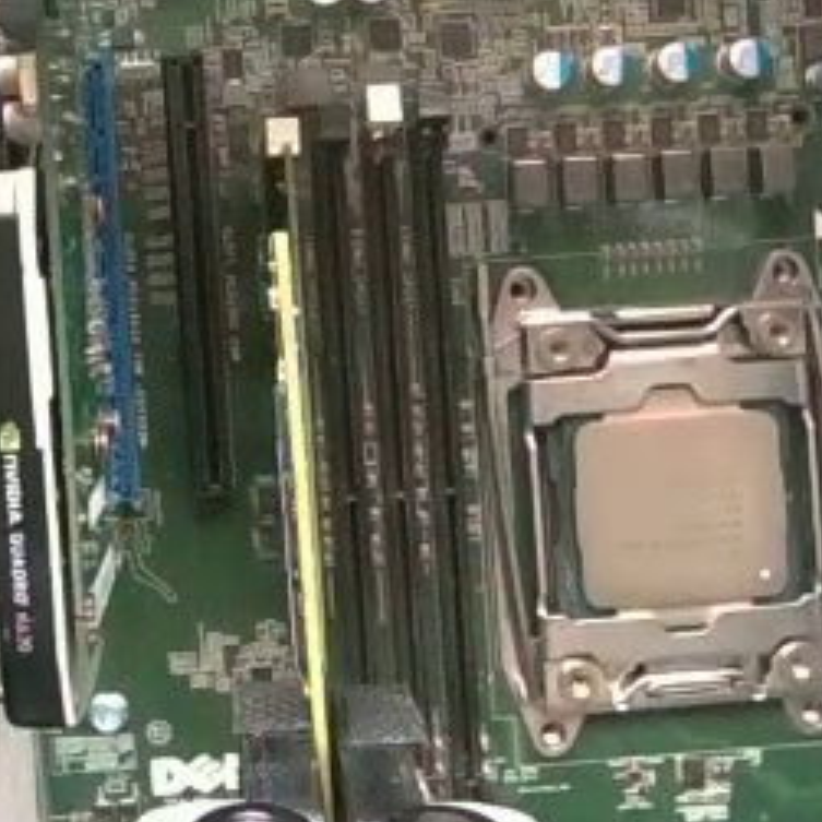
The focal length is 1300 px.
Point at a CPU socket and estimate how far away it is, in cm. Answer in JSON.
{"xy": [672, 512], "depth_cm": 26.7}
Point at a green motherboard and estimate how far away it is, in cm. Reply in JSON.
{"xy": [591, 93], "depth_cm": 27.4}
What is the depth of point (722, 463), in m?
0.268
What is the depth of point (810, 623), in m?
0.268
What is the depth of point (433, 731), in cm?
27.2
